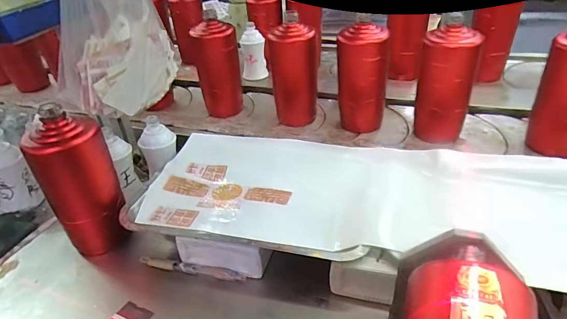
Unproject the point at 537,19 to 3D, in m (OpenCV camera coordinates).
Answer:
(0.761, -0.420, 1.131)

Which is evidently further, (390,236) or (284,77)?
(284,77)

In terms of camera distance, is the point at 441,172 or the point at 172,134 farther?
the point at 172,134

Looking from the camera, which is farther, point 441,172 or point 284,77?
point 284,77

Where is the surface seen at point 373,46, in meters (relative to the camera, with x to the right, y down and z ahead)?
(0.139, -0.175, 0.586)

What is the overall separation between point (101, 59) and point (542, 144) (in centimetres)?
63.5

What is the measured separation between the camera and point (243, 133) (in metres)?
0.69

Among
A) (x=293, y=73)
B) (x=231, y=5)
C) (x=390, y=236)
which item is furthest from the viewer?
(x=231, y=5)

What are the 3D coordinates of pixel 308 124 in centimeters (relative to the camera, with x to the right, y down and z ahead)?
(4.6, -6.5, 70.6)

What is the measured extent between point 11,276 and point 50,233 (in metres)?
0.08

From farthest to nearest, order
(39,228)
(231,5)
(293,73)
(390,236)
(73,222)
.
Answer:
(231,5)
(293,73)
(39,228)
(73,222)
(390,236)

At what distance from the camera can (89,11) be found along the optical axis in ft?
1.50

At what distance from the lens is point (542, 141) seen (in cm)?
56.8

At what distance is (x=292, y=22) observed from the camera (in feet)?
2.03

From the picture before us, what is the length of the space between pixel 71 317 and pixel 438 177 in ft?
1.52

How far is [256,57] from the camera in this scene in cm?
83.5

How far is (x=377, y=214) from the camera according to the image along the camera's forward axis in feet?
1.46

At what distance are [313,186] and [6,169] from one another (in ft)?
1.44

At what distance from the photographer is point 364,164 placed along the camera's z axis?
1.718ft

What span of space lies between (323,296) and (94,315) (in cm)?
25.1

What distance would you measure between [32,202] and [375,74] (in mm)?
576

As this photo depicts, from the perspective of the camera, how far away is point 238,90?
0.74m

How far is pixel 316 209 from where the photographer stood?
46.5 centimetres
